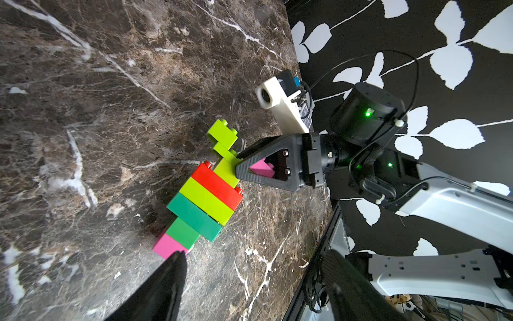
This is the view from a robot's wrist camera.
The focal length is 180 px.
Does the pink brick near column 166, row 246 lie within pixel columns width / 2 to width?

No

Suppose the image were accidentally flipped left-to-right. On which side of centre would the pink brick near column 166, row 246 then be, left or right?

Right

